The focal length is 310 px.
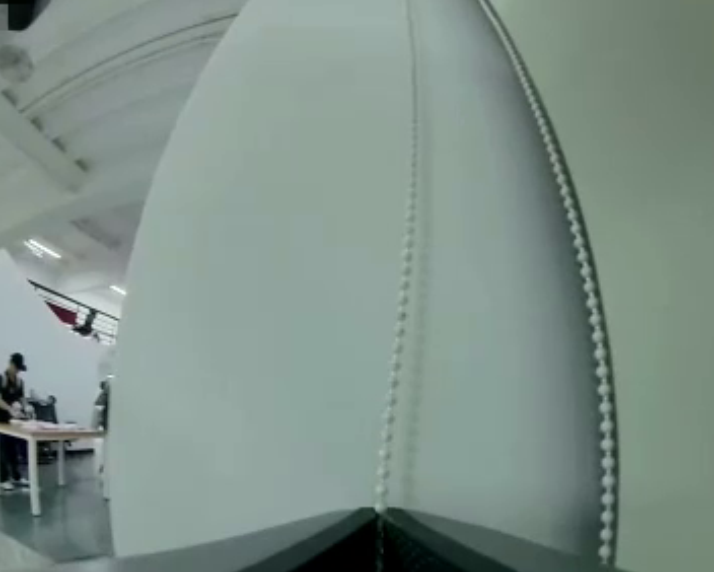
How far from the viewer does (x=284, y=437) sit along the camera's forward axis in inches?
4.47

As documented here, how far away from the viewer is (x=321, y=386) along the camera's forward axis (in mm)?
119

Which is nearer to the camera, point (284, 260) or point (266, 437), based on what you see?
point (266, 437)

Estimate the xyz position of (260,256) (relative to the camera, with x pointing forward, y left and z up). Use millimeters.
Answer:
(145, 45, 15)

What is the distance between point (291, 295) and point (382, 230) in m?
0.049

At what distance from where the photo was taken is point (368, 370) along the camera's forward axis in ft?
0.387

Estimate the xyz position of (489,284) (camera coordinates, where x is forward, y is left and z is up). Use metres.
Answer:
(0.120, -0.054, 0.002)

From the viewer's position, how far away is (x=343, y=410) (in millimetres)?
114

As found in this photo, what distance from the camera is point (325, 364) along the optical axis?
0.122m

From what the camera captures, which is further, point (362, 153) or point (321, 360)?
point (362, 153)

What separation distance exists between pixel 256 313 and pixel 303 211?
53 mm

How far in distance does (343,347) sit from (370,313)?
0.71 inches

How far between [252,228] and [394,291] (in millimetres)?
77

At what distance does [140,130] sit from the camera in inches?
62.32

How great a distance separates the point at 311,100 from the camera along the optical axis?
0.179 meters

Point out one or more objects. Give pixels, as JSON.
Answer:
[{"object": "bead chain", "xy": [400, 327]}]

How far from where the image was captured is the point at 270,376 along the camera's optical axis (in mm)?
124

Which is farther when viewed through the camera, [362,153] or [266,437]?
[362,153]
